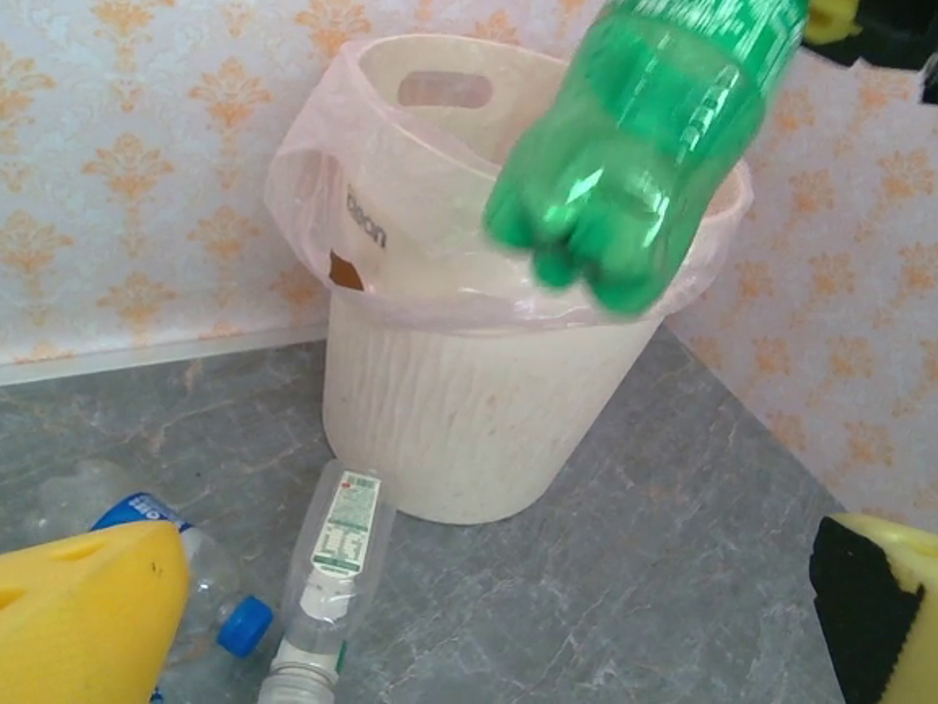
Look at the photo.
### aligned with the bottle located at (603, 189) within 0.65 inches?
No

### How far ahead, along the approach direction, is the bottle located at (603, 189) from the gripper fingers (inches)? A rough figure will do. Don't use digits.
Four inches

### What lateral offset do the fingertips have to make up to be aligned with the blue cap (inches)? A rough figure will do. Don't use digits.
Left six inches

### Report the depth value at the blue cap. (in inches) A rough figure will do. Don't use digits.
Fourteen inches

